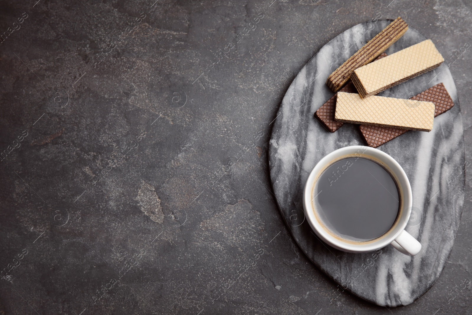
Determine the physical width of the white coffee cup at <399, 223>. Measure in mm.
85
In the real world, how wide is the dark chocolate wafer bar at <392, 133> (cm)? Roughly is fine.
3
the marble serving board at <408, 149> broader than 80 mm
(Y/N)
Y
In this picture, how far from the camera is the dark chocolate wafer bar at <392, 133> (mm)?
326
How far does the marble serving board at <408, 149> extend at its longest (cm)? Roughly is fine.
24
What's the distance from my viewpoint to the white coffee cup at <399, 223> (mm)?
294
